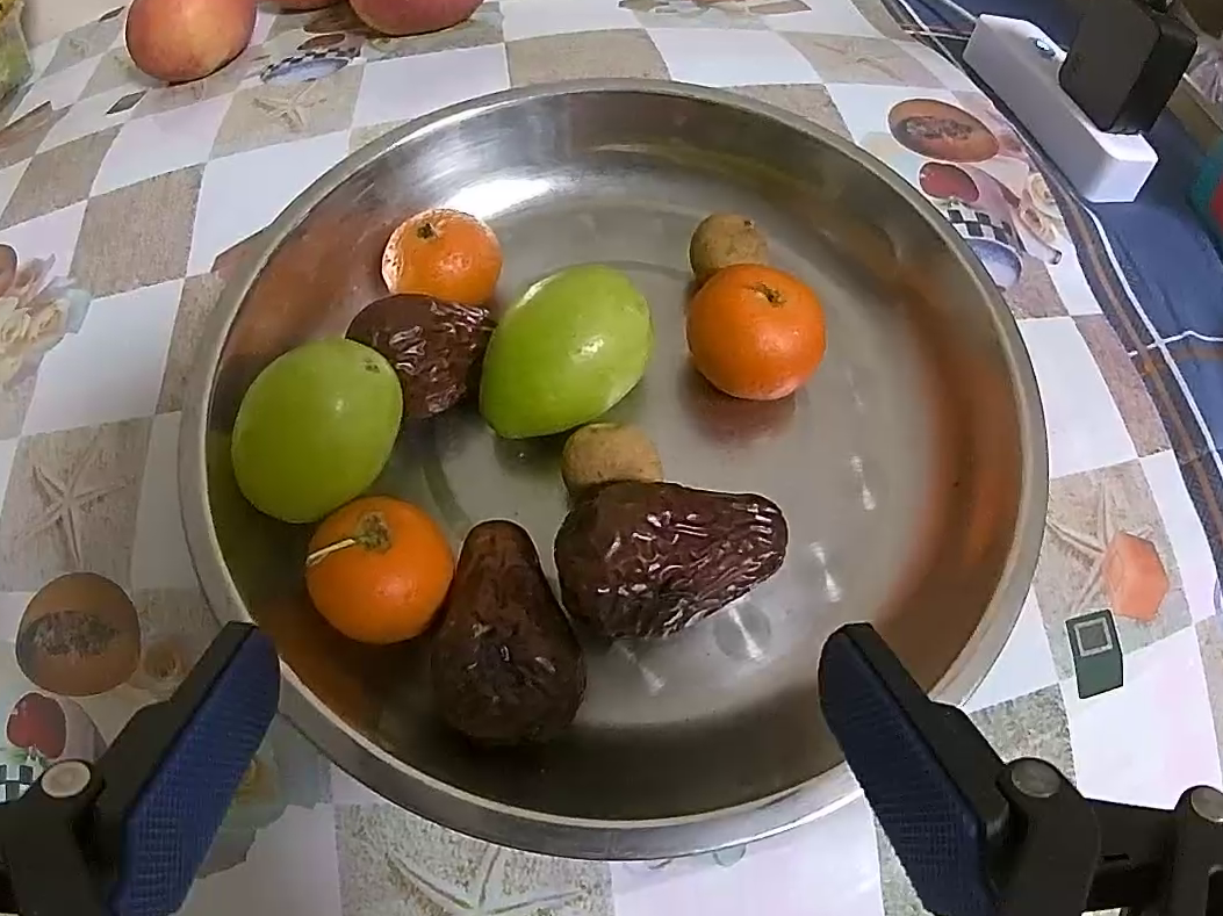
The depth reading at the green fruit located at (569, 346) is 173 millimeters.
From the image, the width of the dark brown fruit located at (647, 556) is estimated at 33 millimeters.
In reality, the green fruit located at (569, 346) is 51 millimeters wide.
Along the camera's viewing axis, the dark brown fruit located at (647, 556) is 147 millimeters out.
